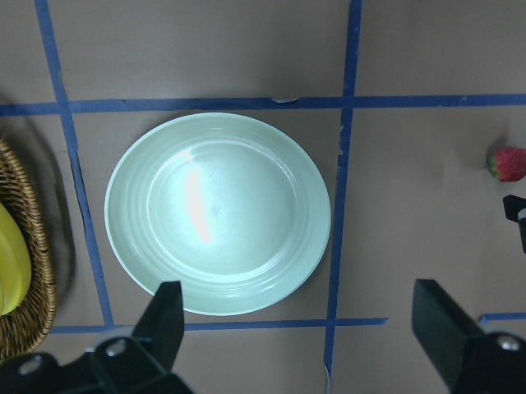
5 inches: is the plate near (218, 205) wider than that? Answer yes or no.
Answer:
Yes.
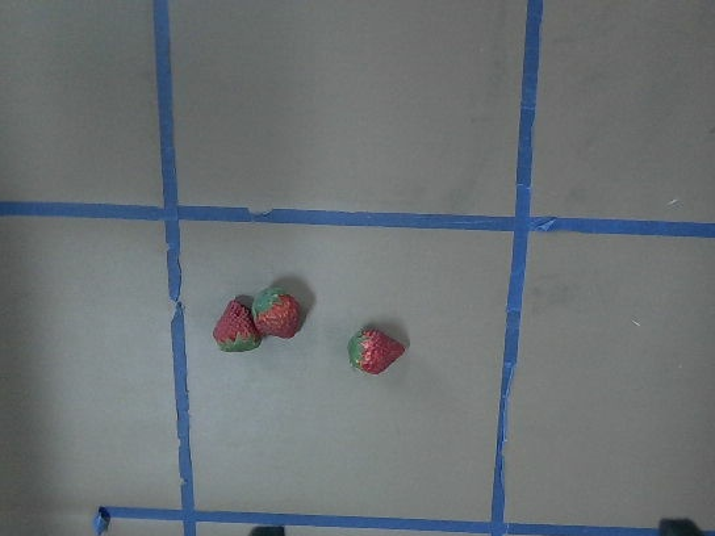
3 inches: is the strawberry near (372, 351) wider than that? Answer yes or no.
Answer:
No.
